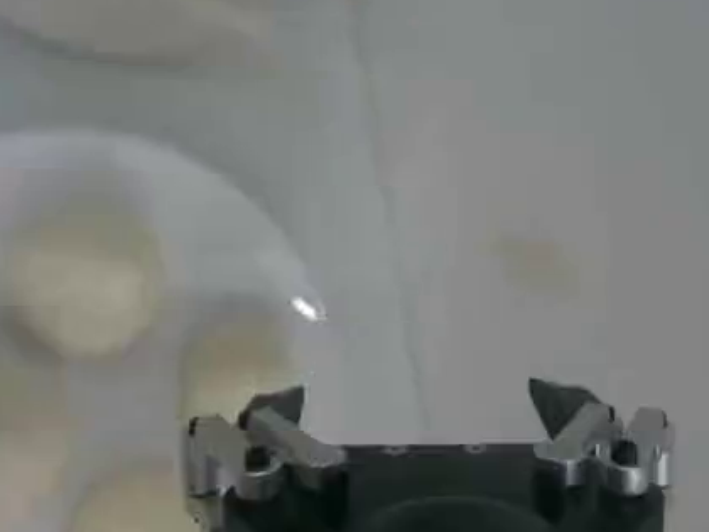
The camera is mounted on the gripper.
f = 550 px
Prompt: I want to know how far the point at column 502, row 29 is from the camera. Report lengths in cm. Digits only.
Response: 49.8

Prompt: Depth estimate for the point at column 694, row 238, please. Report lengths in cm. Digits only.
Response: 39.2

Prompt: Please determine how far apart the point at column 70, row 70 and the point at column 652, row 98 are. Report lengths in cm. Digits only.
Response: 41.1

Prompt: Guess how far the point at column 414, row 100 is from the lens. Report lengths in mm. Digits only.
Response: 558

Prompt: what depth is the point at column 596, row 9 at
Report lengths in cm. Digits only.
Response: 44.2

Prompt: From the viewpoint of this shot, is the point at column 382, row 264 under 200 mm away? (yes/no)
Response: No.

